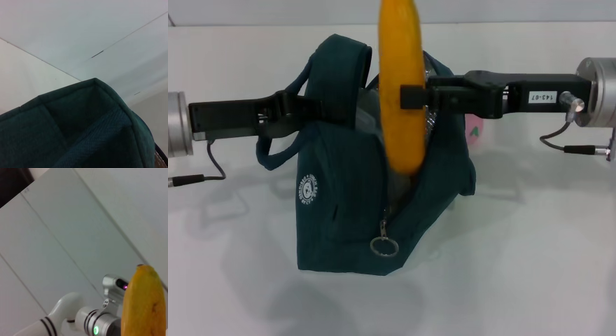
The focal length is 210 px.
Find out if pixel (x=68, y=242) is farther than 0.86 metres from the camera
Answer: Yes
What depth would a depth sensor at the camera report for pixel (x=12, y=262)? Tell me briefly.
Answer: Around 1.5 metres.
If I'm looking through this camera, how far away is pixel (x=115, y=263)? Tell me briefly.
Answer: Depth: 1.4 metres.
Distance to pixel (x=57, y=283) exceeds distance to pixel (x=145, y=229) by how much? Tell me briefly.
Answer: Around 0.4 metres deeper.
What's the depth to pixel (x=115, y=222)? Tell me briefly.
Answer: Its depth is about 1.4 metres.
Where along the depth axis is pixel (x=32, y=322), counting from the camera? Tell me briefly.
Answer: 1.5 metres, roughly.
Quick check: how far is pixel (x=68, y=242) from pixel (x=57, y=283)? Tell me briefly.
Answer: It comes to 0.3 metres.
